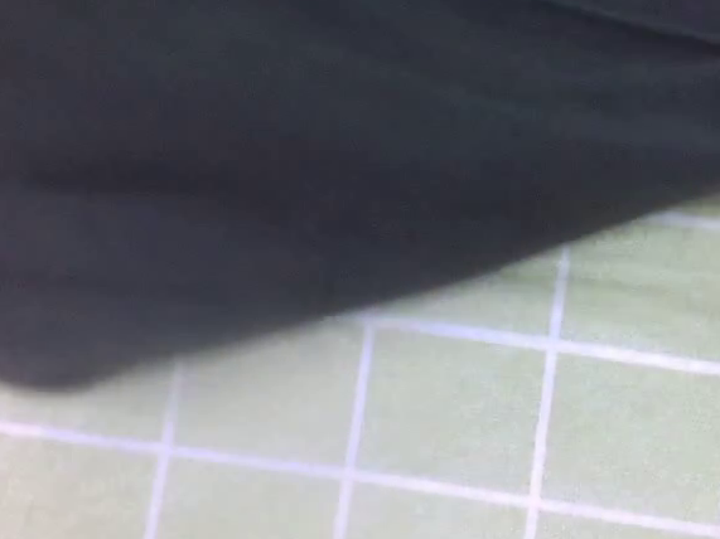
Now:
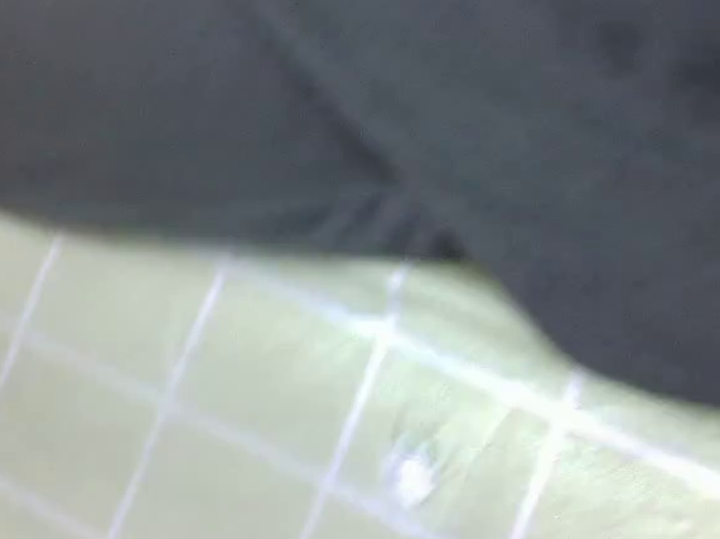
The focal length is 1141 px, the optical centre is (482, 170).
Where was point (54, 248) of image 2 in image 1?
out of view
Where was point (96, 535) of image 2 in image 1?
out of view
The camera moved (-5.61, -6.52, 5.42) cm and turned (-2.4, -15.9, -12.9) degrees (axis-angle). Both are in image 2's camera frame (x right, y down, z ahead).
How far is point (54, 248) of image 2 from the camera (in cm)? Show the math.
Same point in image 1: out of view, so can't triangulate
Depth by eye: about 31.2 cm
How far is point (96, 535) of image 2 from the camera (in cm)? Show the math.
Same point in image 1: out of view, so can't triangulate
Depth by eye: about 29.7 cm
